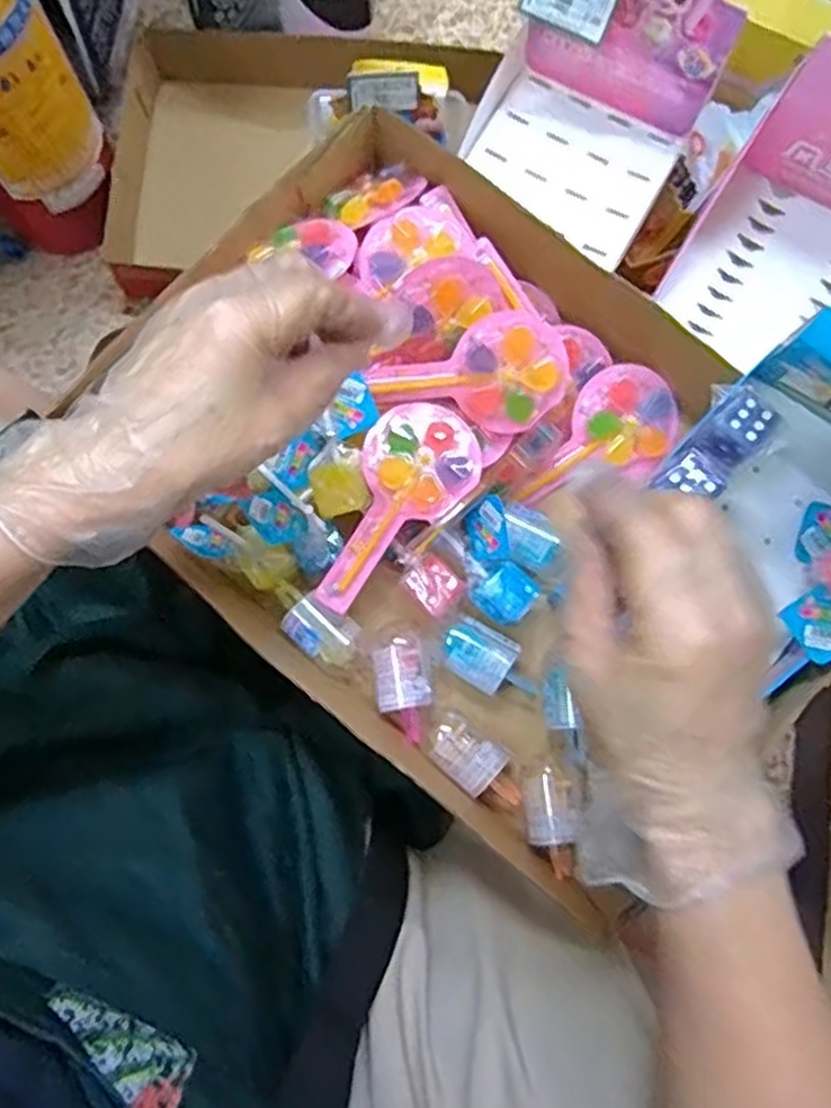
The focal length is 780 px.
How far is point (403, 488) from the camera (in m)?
0.440
